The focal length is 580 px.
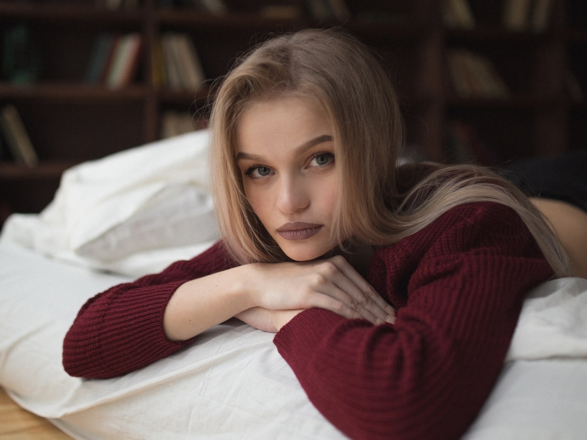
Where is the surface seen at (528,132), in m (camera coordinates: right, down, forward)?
(1.40, -0.52, 3.40)

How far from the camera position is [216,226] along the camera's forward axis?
1366 millimetres

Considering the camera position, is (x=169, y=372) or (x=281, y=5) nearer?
(x=169, y=372)

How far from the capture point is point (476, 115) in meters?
3.32

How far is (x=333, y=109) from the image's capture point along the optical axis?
72 cm

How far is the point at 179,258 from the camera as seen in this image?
126 cm

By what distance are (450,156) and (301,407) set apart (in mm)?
2454

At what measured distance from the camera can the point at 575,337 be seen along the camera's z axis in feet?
1.98

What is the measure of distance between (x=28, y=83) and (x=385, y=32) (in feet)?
5.69

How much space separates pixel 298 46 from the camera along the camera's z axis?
0.79 metres

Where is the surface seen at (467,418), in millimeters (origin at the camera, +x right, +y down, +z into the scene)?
(179, 204, 590)

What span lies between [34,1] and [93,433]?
8.04 ft

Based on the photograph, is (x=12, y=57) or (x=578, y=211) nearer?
(x=578, y=211)

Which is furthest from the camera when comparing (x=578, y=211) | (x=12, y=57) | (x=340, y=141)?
(x=12, y=57)

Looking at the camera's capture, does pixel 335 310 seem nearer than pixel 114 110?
Yes

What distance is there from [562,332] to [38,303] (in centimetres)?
93

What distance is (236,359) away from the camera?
2.61ft

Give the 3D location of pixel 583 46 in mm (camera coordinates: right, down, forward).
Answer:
(1723, -1033, 3372)

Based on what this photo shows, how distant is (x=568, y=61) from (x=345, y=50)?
2.96 m

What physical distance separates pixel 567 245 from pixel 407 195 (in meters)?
0.48

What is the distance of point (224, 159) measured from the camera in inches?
31.5

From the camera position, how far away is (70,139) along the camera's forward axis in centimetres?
302

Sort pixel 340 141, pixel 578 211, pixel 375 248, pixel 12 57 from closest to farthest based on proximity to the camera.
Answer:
1. pixel 340 141
2. pixel 375 248
3. pixel 578 211
4. pixel 12 57
